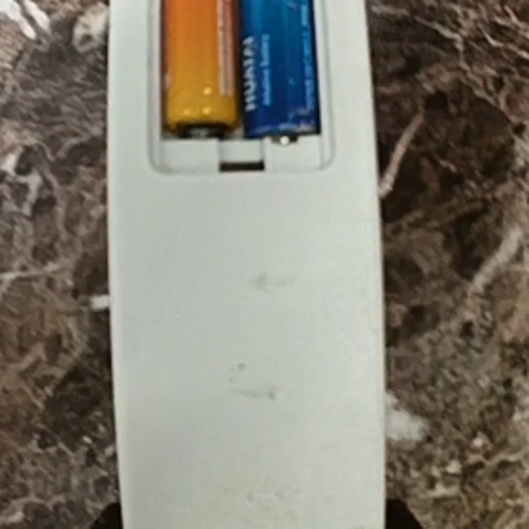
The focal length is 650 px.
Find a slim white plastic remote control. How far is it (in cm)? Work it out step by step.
Position in the image: (250, 356)
Opposite edges: (109, 222), (379, 216)
Size in the image = sqrt((379 - 109)^2 + (222 - 216)^2) = 270 px
Real size ≈ 3.4 cm
Distance from the camera = focal length * real size / size in the image = 650 * 3.4 / 270 = 8.2 cm
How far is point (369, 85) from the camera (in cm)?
8.3
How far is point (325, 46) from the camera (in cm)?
8.4
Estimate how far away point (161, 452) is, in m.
0.08
